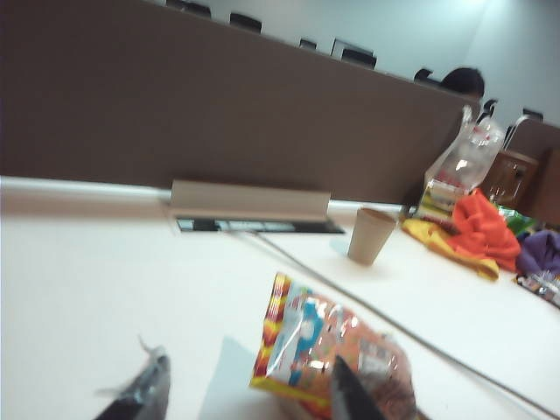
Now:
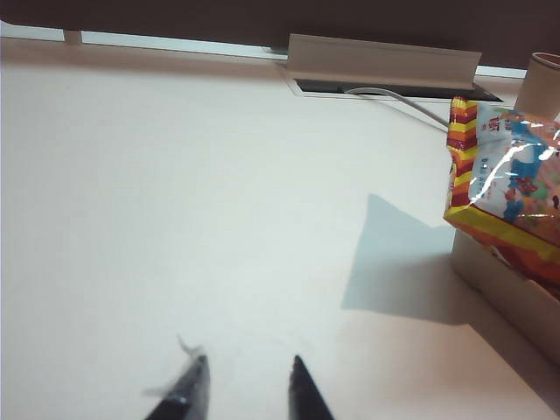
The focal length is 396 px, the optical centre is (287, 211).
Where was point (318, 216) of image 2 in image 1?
[178, 365]
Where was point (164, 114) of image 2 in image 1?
[48, 265]
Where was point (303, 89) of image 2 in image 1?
[182, 229]
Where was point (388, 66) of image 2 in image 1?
[258, 204]
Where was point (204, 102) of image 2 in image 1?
[88, 249]
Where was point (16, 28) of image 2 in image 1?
out of view
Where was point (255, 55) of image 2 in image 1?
[143, 192]
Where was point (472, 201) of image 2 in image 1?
[267, 373]
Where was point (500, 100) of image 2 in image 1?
[345, 231]
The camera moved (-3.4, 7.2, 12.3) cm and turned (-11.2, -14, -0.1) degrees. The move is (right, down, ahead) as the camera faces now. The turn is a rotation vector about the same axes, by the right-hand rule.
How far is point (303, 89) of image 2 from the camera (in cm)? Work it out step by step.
Same point in image 1: (182, 229)
Lens distortion: small
With the camera's turn undone = (182, 229) rotated by (11.2, 14, 0.1) degrees = (281, 151)
Shift in y = 151 - 89 = 62 px
Pixels from centre = 151 - 211 = -60 px
Depth = (focal length * move down - pixels from centre * move ahead) / shift = (396 * 7.2 - (-60) * 12.3) / 62 = (2851.2 - (-738)) / 62 = 3589.2 / 62 = 57.9 cm
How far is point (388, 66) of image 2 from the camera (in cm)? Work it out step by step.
Same point in image 1: (258, 204)
Lens distortion: small
With the camera's turn undone = (258, 204) rotated by (11.2, 14, 0.1) degrees = (356, 124)
Shift in y = 124 - 66 = 58 px
Pixels from centre = 124 - 211 = -87 px
Depth = (focal length * move down - pixels from centre * move ahead) / shift = (396 * 7.2 - (-87) * 12.3) / 58 = (2851.2 - (-1070.1)) / 58 = 3921.3 / 58 = 67.6 cm
